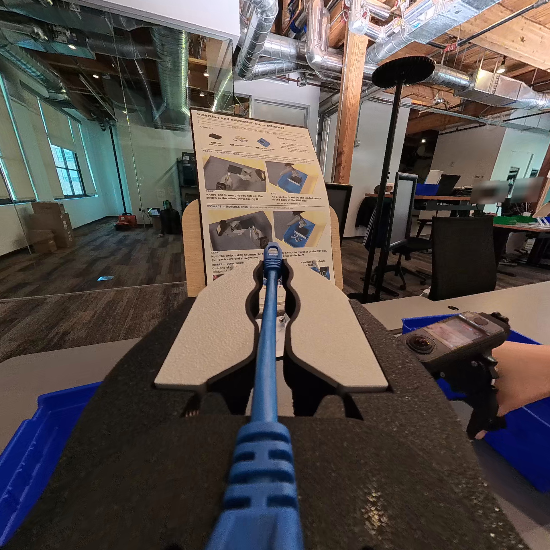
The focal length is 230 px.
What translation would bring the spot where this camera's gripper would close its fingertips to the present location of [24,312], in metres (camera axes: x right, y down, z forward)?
(-2.226, 0.338, 1.909)

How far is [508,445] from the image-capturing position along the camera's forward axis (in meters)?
0.335

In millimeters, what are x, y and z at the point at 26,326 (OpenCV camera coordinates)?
(-1984, 410, 1840)

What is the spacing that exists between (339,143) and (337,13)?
1419 millimetres

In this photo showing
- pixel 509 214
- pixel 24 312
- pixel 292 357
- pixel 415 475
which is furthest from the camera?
pixel 509 214

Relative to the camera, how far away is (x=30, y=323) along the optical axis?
1.882 metres

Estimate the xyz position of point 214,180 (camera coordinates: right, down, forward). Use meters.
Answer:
(-0.118, -0.187, 0.454)

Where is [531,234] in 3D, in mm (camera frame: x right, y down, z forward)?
(3870, -617, 3485)

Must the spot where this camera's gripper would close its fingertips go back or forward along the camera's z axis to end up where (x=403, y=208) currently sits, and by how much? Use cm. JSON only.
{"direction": "forward", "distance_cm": 87.4}

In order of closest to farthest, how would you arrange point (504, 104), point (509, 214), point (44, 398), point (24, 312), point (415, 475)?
point (415, 475)
point (44, 398)
point (24, 312)
point (509, 214)
point (504, 104)

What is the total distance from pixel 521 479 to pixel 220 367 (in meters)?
0.505

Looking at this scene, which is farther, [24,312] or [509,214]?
[509,214]

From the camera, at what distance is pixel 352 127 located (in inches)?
111.81

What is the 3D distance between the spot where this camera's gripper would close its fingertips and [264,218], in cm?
35.3

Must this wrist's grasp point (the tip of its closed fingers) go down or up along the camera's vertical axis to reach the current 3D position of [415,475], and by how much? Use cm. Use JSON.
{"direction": "down", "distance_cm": 4.6}

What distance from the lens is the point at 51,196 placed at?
193.25 inches

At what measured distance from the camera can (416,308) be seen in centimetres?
80.2

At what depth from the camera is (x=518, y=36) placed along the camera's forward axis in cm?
333.5

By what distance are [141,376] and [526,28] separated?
240.32 inches

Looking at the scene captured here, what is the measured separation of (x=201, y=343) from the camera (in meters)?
0.075

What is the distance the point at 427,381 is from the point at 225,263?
41.2 centimetres

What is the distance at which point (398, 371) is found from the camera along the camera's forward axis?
0.223 ft

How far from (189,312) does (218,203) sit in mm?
400

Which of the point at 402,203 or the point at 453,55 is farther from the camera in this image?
the point at 453,55

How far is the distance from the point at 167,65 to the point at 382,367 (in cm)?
497.6

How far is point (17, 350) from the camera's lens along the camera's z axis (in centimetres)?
157.6

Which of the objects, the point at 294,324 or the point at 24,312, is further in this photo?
the point at 24,312
